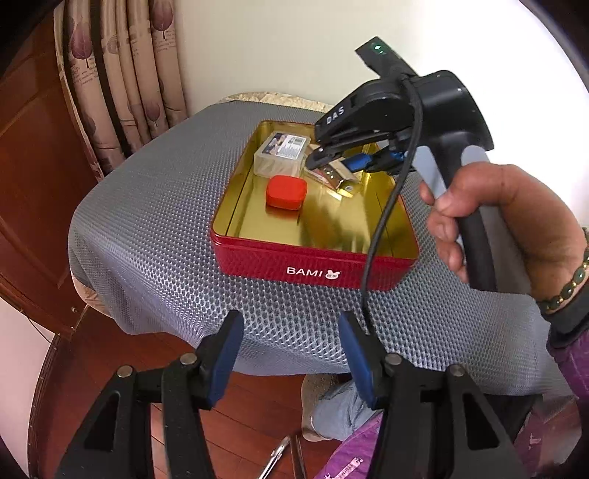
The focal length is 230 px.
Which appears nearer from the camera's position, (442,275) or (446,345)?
(446,345)

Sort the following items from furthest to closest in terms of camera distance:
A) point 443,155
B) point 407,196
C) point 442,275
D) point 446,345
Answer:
1. point 407,196
2. point 442,275
3. point 446,345
4. point 443,155

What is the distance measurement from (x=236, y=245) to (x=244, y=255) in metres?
0.012

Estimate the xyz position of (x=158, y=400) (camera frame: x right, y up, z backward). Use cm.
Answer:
(-4.9, -5.5, -6.1)

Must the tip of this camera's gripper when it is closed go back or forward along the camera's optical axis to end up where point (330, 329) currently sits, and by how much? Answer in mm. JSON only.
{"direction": "forward", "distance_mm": 50}

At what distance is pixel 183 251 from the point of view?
0.214 meters

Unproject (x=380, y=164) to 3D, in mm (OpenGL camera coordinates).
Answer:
(94, 92, -209)

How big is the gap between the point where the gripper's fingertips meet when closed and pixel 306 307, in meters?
0.064

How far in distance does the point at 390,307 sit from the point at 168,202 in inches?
10.98

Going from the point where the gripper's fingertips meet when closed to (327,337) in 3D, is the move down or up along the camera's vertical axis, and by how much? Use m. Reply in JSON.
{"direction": "down", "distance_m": 0.035}

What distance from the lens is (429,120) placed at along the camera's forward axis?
0.092 meters

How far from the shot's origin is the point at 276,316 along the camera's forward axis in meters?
0.185

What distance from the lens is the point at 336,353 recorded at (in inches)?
6.76

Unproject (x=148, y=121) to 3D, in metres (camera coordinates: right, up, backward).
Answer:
(-0.473, 0.441, -0.550)

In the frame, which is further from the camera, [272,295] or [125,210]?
[125,210]

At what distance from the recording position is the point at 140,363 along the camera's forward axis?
606 millimetres

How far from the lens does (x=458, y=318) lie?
18.6 centimetres

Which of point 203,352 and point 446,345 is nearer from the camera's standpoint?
point 203,352

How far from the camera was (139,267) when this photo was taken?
0.205 m

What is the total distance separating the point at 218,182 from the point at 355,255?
0.206m

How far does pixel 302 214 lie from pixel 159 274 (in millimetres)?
166

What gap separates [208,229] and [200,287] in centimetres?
6.8

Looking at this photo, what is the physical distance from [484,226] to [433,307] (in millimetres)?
129

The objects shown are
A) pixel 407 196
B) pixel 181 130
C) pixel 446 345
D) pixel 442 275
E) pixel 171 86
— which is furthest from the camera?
pixel 171 86

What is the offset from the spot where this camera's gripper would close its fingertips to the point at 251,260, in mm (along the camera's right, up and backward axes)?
(-29, 29, -43)

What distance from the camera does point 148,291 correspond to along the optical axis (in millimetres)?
219

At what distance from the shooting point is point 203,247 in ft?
0.713
